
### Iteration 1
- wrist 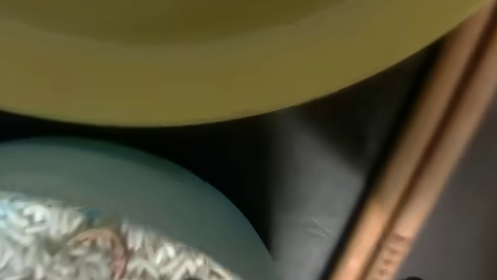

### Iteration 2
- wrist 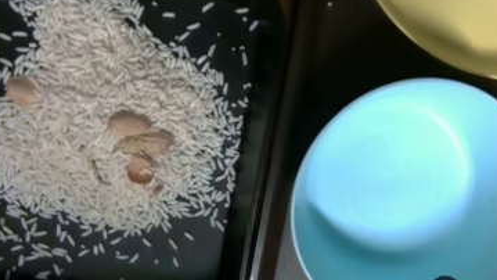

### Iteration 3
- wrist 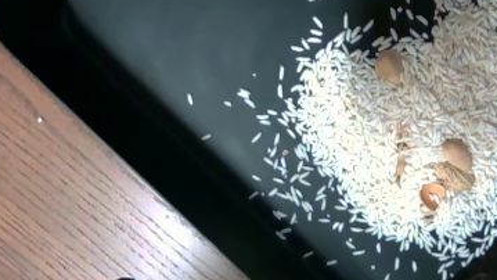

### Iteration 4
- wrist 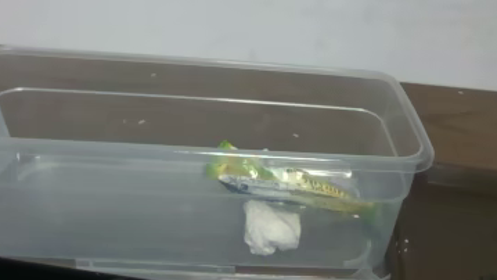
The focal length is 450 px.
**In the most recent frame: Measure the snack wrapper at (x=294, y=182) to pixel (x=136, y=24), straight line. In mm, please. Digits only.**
408

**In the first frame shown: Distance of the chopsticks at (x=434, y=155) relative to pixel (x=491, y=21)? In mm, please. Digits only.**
34

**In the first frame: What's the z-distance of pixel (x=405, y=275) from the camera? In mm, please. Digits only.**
127

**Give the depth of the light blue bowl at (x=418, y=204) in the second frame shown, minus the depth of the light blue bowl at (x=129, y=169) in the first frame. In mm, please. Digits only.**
145

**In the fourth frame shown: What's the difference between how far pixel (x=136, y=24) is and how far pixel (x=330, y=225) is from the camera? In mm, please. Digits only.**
309

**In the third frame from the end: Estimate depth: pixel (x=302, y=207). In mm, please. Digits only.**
222

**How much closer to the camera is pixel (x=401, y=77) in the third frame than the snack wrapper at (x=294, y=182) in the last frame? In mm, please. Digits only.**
51

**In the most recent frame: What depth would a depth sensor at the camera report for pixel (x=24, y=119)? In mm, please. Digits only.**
390

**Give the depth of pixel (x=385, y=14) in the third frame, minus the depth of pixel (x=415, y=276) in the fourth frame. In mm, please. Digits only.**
-92

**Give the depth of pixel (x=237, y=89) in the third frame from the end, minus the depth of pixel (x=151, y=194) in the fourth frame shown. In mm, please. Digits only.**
-45

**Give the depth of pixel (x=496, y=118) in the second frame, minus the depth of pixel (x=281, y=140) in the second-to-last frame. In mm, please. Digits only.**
-36

